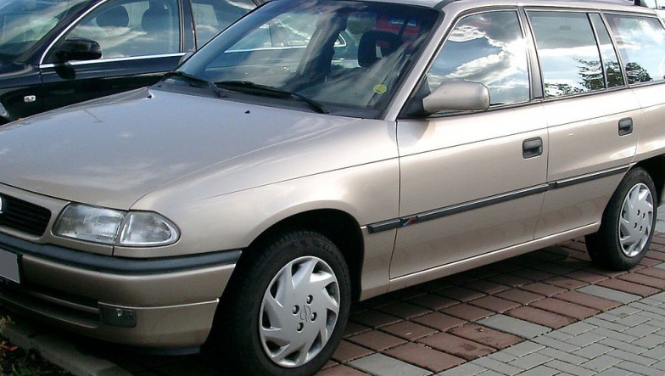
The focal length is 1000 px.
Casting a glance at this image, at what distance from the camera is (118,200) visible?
386 cm

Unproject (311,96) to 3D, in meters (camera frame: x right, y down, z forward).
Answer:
(-0.10, -0.45, 4.92)

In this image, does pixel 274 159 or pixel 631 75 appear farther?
pixel 631 75

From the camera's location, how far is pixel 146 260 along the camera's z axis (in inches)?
150

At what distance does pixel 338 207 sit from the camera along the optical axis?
4326 millimetres

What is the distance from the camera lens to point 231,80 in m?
5.25

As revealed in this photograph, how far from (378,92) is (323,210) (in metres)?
0.79

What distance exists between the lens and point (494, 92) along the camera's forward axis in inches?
210

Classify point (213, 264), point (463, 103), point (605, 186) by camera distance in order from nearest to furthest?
point (213, 264) → point (463, 103) → point (605, 186)

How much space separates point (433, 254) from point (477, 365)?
592 mm

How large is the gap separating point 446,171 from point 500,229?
2.07 feet

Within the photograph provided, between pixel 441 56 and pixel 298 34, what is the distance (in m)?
0.81

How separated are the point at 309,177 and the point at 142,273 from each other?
33.7 inches

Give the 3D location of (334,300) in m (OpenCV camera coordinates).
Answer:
(0.01, 0.50, 4.42)

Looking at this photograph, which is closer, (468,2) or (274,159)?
(274,159)

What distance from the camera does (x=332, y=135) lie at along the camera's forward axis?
4.49 metres

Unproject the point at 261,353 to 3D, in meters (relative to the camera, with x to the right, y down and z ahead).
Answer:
(-0.30, 0.69, 4.16)

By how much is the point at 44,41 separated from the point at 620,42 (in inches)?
154

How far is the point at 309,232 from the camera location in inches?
169

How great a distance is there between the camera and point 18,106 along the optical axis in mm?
6707

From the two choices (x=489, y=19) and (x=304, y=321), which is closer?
(x=304, y=321)

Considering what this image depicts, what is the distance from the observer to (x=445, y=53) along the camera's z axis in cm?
510

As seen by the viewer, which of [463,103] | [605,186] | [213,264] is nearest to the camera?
[213,264]
